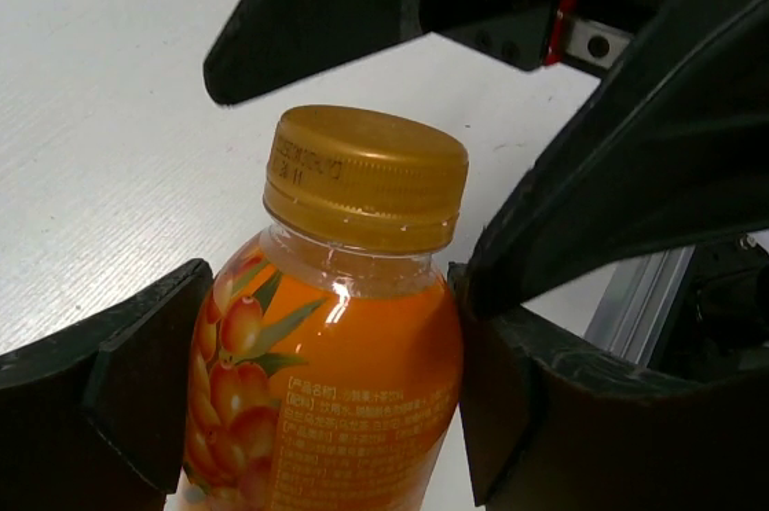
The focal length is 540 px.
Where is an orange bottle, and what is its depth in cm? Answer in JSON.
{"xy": [339, 346], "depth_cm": 9.8}
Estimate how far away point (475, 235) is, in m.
0.421
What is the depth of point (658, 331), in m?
0.442
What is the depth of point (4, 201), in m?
0.326
